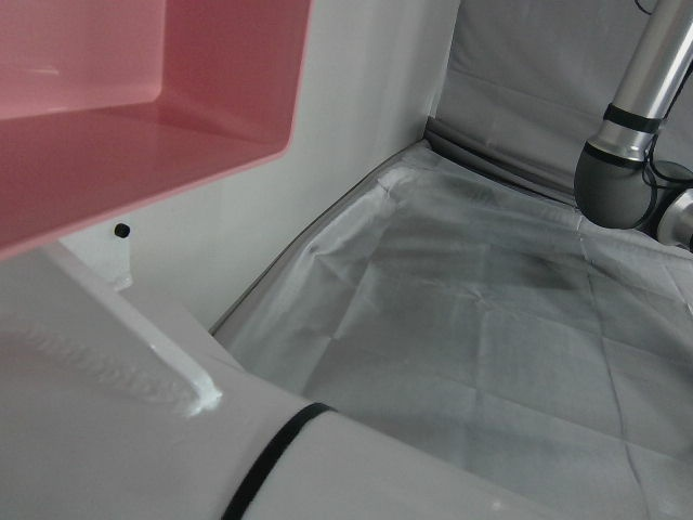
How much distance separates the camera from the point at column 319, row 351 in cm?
59.7
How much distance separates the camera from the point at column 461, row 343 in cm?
67.1
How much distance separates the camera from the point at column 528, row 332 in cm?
73.0
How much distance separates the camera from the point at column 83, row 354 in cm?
20.7
